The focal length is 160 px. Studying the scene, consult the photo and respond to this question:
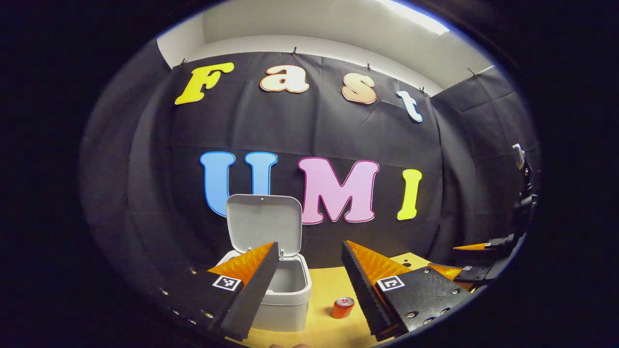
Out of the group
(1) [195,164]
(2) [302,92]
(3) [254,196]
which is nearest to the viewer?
(3) [254,196]

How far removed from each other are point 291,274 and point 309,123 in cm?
65.6

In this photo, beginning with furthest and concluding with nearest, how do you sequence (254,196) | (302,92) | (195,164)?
(302,92) → (195,164) → (254,196)

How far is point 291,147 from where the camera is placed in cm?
62.3

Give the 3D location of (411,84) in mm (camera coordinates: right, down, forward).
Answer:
(722, -770, 716)

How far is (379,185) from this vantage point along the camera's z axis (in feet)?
2.175

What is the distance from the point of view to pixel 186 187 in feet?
1.771

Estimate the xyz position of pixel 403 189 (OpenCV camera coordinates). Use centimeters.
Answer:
(46.9, 5.9, 67.3)

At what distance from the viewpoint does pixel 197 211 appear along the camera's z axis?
1.812 ft

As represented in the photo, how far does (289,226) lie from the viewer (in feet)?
1.247

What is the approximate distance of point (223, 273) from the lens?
0.078 m

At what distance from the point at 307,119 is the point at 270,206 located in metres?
0.471

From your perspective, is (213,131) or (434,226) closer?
(213,131)

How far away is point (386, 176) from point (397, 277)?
0.682m

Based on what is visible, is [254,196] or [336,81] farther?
[336,81]

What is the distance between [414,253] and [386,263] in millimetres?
982

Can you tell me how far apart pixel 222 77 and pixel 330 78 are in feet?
1.971

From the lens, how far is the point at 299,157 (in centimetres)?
62.7

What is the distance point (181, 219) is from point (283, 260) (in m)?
0.583

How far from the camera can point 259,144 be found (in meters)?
0.600

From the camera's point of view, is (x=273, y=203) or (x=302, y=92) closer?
(x=273, y=203)

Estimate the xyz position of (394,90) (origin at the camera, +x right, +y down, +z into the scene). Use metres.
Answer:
(0.515, -0.611, 0.685)

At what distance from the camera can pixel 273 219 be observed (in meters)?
0.372
